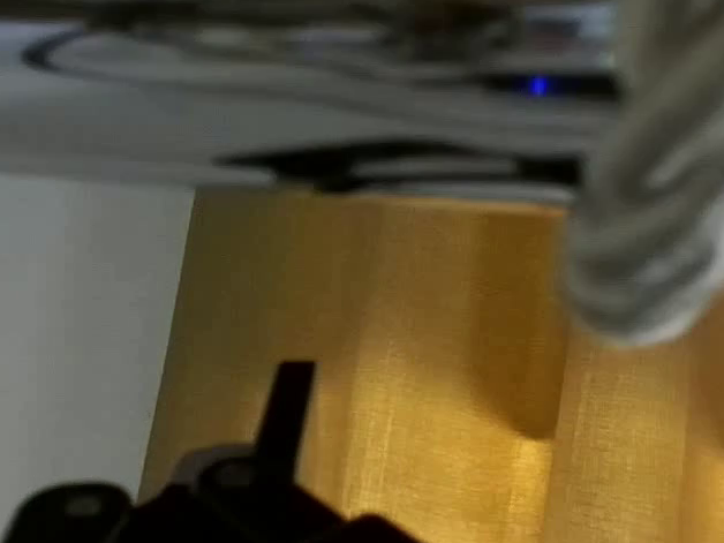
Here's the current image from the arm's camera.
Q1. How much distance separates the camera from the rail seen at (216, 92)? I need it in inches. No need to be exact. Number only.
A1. 3

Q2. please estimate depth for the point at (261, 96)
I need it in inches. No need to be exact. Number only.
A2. 3

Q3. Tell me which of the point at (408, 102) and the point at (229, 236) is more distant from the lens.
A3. point at (229, 236)

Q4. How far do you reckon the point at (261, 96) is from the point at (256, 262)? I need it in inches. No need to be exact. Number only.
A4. 37

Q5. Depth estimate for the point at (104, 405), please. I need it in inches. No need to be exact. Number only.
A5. 49

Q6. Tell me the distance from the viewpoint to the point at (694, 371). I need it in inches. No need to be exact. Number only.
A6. 31

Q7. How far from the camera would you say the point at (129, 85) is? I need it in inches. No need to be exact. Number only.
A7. 4

